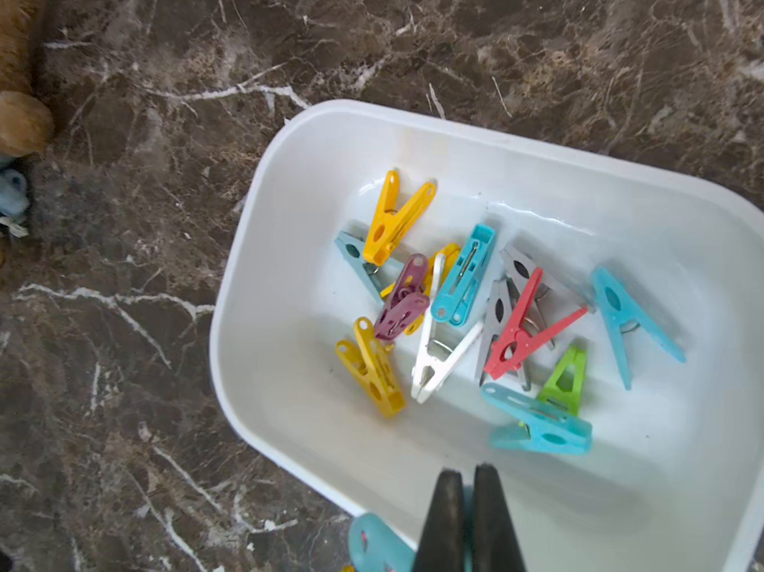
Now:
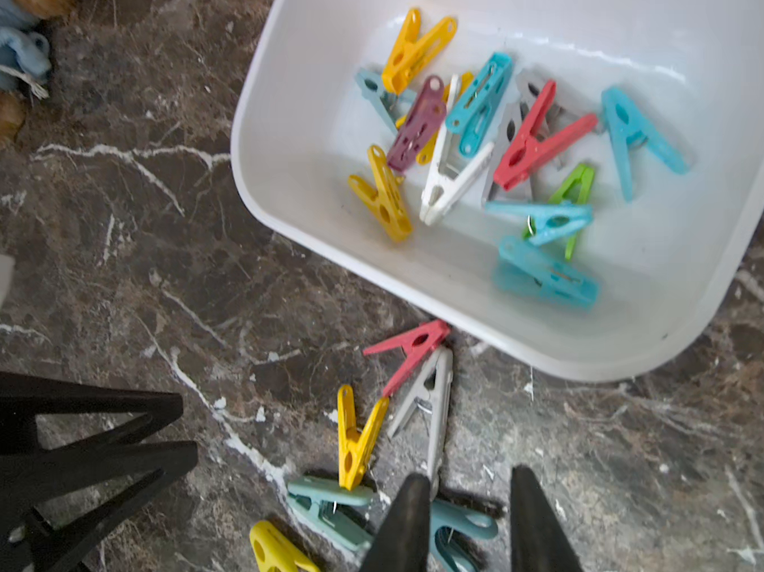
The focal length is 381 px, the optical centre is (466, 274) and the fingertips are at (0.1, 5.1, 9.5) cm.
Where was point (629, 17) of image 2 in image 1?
[614, 212]
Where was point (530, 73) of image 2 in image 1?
[515, 246]
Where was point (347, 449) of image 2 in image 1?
out of view
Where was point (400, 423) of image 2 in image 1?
out of view
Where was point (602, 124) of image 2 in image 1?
[593, 305]
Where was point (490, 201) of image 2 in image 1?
[483, 384]
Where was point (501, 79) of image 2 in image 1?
[485, 255]
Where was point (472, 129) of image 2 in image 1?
[458, 315]
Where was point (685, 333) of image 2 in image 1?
out of view
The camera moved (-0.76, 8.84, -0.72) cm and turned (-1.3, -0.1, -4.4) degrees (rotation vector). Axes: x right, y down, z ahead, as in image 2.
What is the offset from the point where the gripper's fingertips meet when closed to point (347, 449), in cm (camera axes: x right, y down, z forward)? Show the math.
Same point in image 1: out of view, so can't triangulate
Estimated depth ≈ 23.2 cm
Right of the camera ≈ -7.3 cm
Down from the camera ≈ 10.0 cm
Offset = (right, down, depth) - fingertips = (-7.3, 10.0, 23.2) - (0.1, 5.1, 9.5) = (-7.4, 4.9, 13.7) cm
Between the fingers? no
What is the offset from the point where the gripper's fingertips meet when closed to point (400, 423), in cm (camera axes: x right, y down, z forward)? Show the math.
Same point in image 1: out of view, so can't triangulate
Estimated depth ≈ 22.2 cm
Right of the camera ≈ -3.9 cm
Down from the camera ≈ 8.1 cm
Offset = (right, down, depth) - fingertips = (-3.9, 8.1, 22.2) - (0.1, 5.1, 9.5) = (-4.0, 3.0, 12.7) cm
Between the fingers? no
